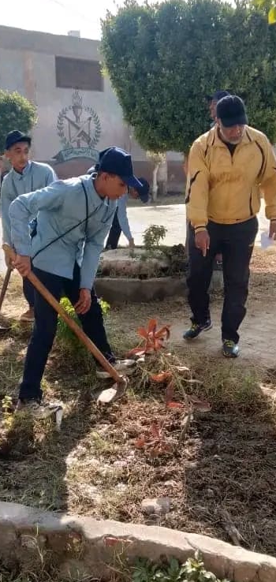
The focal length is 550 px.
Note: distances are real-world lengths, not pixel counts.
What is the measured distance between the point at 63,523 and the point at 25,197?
1786mm

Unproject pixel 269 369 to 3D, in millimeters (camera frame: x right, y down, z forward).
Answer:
(894, 534, 3736)

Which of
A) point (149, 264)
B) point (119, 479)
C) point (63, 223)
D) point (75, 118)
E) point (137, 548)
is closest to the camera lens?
point (137, 548)

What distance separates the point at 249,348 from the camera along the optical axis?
4241 millimetres

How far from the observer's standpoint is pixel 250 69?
6.33 metres

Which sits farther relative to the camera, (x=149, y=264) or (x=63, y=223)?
(x=149, y=264)

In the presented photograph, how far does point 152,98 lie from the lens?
6.46 metres

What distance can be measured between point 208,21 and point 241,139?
3.62 m

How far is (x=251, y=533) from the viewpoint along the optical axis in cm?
219

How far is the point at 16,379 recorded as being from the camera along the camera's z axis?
3733 mm

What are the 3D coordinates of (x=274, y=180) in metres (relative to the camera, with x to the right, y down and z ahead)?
(0.95, -0.77, 3.81)

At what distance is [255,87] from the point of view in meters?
6.38

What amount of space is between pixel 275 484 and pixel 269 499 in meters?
0.11

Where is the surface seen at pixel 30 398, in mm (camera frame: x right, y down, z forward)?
(-614, 615, 3181)

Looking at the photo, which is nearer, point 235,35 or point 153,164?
point 235,35

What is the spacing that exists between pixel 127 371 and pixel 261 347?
121 centimetres

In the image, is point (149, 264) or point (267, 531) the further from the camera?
point (149, 264)

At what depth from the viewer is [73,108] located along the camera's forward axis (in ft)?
71.4

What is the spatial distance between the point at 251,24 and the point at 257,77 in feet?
1.97

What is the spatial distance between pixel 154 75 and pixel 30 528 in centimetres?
562

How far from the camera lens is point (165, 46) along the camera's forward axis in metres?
6.47

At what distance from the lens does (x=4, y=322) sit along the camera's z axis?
4.96 m

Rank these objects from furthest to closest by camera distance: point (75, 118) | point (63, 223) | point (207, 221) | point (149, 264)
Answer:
point (75, 118) → point (149, 264) → point (207, 221) → point (63, 223)
